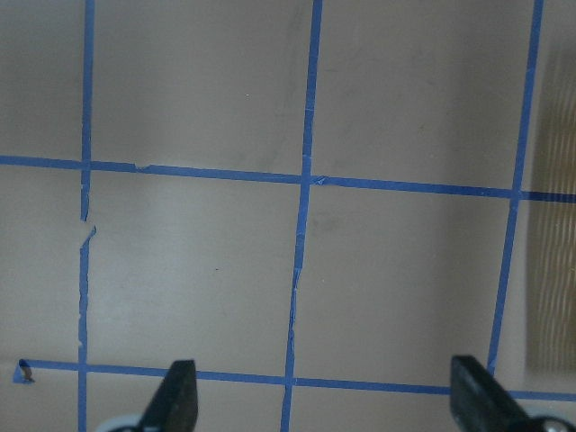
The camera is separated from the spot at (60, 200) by 470 mm.
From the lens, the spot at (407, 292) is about 486 mm away.
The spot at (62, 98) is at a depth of 457 mm.
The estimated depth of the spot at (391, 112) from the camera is 460 mm.
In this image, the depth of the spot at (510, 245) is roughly 479 mm.
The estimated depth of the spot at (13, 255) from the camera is 477 mm.
